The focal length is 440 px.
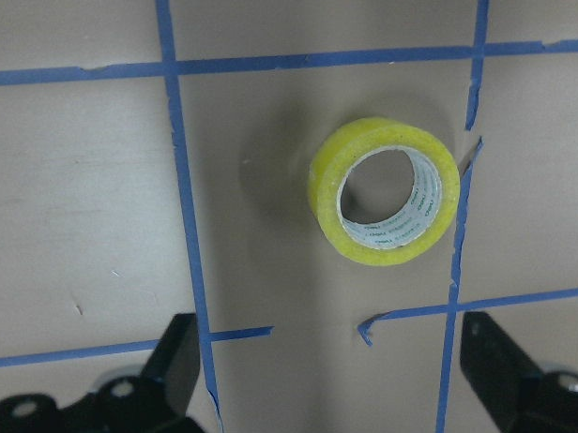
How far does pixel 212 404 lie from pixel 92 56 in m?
0.328

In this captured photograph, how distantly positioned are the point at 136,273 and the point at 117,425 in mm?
300

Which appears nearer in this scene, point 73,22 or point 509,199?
point 73,22

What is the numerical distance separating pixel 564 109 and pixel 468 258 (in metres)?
0.152

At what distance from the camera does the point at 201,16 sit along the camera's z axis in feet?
1.008

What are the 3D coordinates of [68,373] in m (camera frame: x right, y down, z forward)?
(-0.199, 0.142, 0.400)

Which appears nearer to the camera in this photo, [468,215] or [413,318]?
[468,215]

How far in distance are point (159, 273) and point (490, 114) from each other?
0.307m

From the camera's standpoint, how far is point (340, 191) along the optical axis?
0.319m

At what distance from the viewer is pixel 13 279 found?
1.184ft

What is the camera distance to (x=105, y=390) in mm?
98

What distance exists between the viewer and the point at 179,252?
37.0 centimetres

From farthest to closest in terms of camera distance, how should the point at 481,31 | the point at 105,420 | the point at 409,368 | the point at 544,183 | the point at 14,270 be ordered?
the point at 409,368, the point at 544,183, the point at 14,270, the point at 481,31, the point at 105,420

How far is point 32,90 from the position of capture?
1.022ft

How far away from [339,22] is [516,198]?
0.730 feet

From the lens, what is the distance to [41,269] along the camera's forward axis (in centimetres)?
36.0

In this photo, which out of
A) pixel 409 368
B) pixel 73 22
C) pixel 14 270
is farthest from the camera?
pixel 409 368

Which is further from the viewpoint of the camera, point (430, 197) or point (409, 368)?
point (409, 368)

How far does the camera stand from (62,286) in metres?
0.368

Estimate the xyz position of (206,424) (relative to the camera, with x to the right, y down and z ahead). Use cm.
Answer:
(-8.2, 20.8, 44.0)

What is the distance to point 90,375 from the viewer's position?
0.403m

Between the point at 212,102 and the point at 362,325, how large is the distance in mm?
247

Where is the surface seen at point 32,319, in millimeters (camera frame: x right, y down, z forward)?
(-218, 87, 376)
